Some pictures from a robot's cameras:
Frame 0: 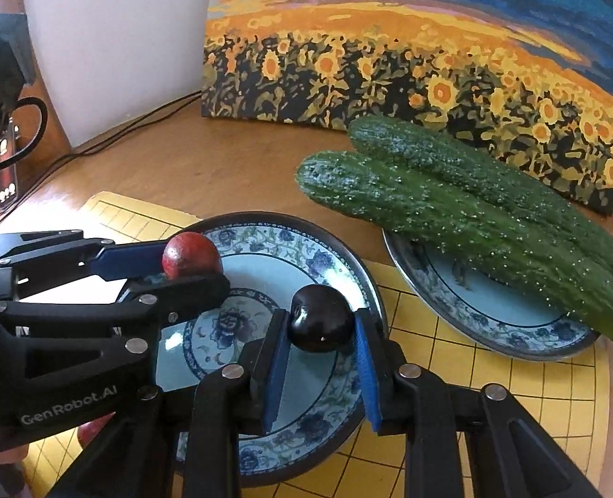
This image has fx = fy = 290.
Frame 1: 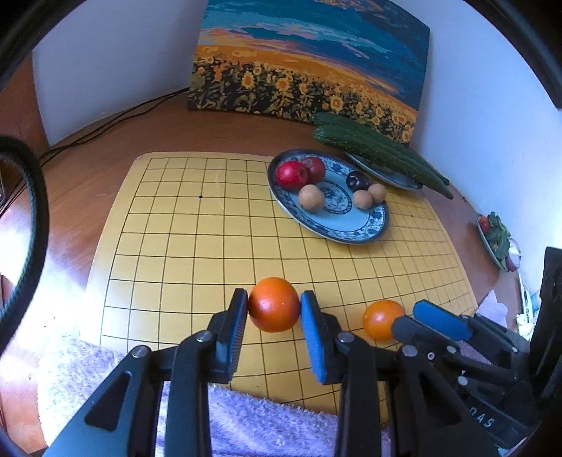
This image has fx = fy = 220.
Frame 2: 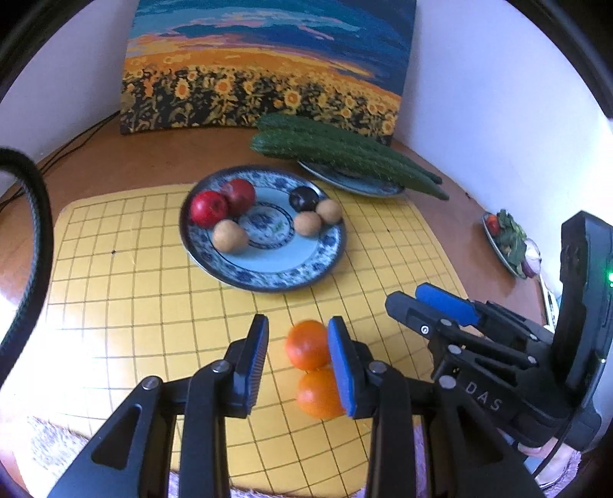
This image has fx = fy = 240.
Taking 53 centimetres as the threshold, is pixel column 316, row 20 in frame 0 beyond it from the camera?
no
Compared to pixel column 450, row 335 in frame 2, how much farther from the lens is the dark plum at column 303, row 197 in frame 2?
11.0 centimetres
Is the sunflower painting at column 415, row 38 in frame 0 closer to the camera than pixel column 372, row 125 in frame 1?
yes
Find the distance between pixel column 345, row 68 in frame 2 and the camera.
29.1 centimetres
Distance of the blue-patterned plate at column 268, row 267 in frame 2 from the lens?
18.4 centimetres
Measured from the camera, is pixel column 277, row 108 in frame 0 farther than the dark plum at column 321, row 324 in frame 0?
yes
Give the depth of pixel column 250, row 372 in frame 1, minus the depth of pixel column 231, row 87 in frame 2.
-14.8 centimetres
